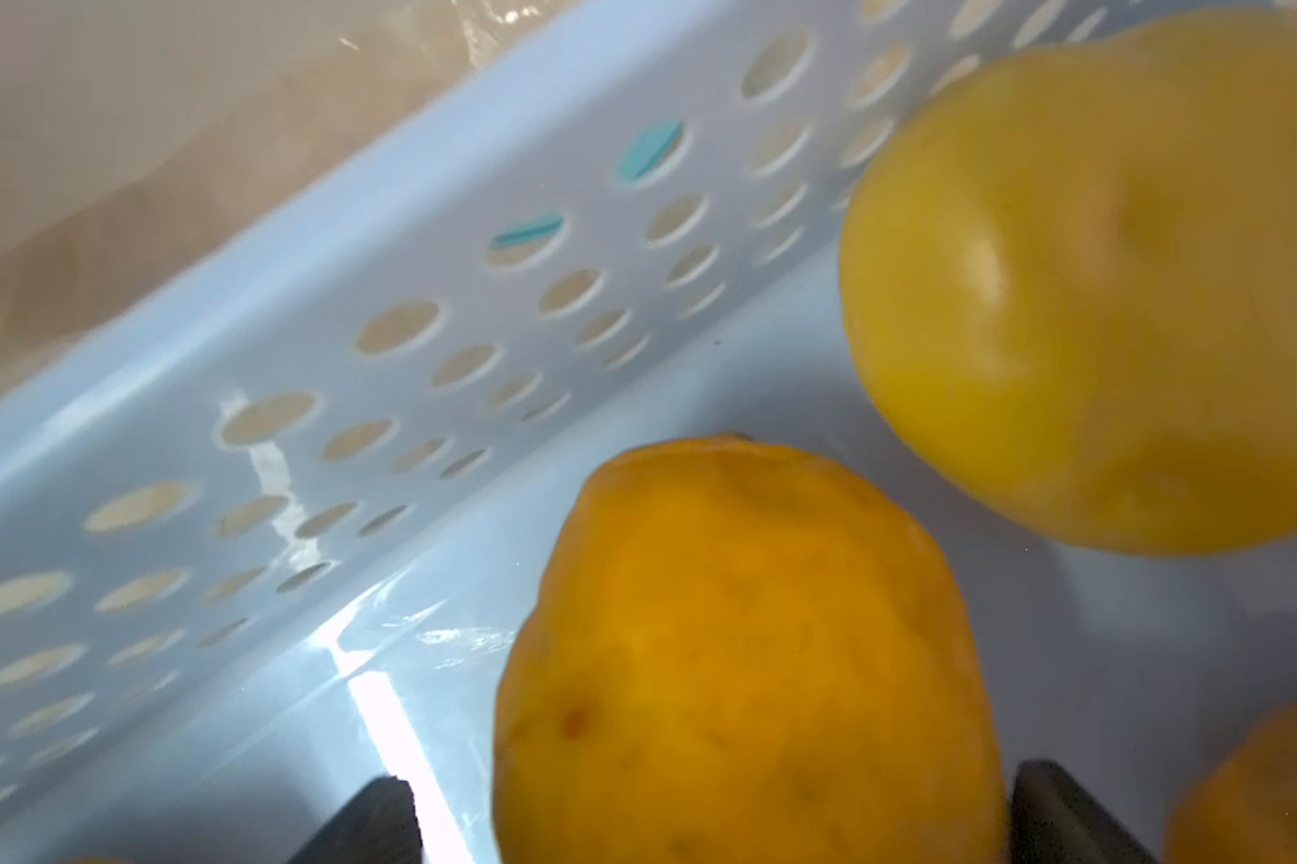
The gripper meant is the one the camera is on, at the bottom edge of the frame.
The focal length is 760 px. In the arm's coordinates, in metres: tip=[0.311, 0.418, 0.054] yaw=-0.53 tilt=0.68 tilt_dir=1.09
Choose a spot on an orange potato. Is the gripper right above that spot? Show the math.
Orange potato: pixel (748, 729)
Spot straight below the gripper: (719, 816)
Offset right in the image ≈ 0.004 m
Offset up in the image ≈ 0.014 m
Image right, in the arm's axes = (cos(yaw), sin(yaw)) = (cos(-0.53), sin(-0.53)) = (0.863, -0.506)
Image up, in the arm's axes = (-sin(yaw), cos(yaw)) = (0.506, 0.863)
Move = offset right × image right + offset up × image up = 0.004 × (0.863, -0.506) + 0.014 × (0.506, 0.863) = (0.011, 0.010) m
New position = tip + move = (0.311, 0.418) + (0.011, 0.010) = (0.322, 0.428) m
Length of the move = √(0.011² + 0.010²) = 0.015 m
Lined up (within 0.02 m)? 0.015 < 0.02, so yes
